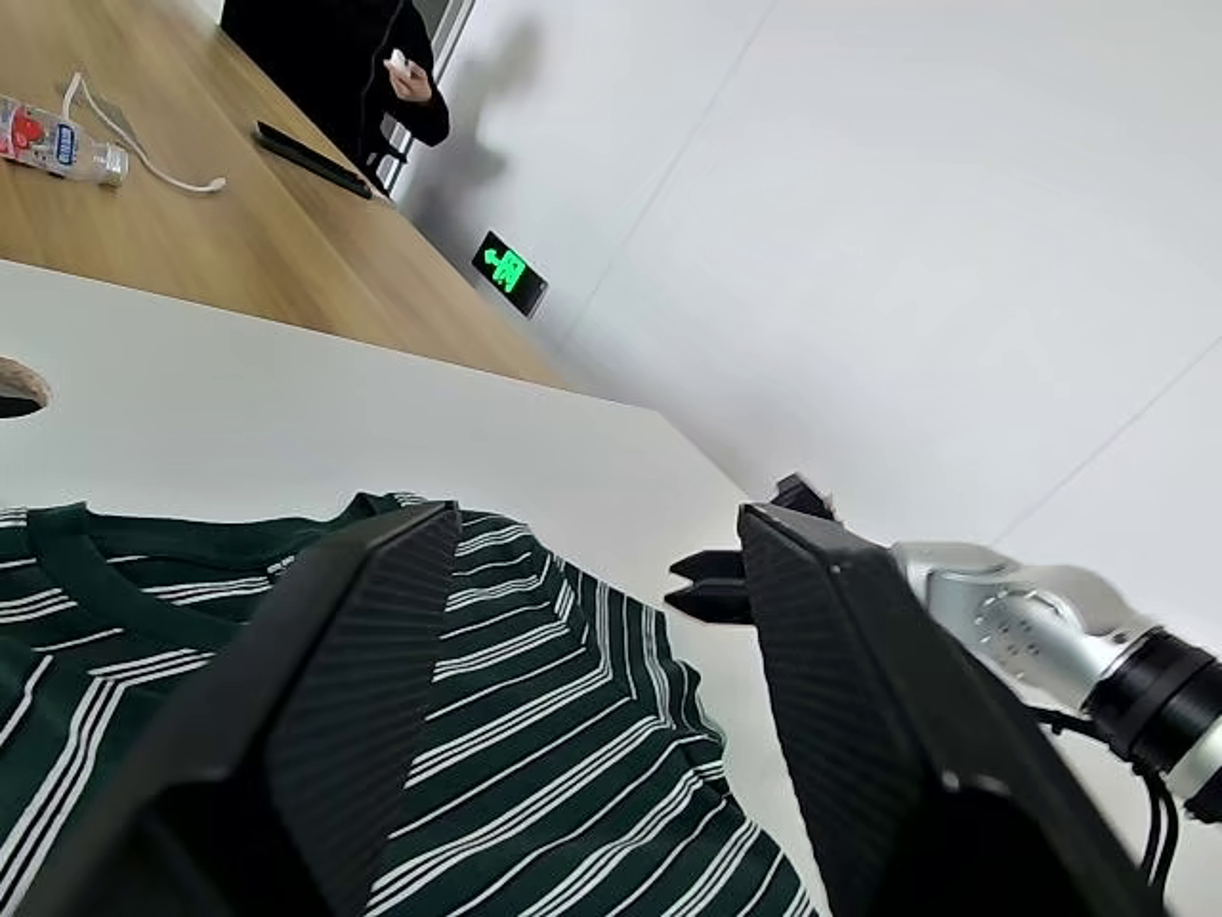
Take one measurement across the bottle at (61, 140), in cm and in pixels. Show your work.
Physical size ≈ 3.9 cm
Edge pixels: (50, 173), (68, 121)
Apparent size = √((68 - 50)² + (173 - 121)²) = 55 px
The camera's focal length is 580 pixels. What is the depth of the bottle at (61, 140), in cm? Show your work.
Distance = focal length × physical size / apparent size = 580 × 3.9 / 55 = 41.1 cm
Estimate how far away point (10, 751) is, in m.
0.154
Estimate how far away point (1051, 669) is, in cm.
30.1
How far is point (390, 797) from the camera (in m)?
0.075
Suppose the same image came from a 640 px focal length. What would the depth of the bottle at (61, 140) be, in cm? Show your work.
Distance = focal length × physical size / apparent size = 640 × 3.9 / 55 = 45.4 cm
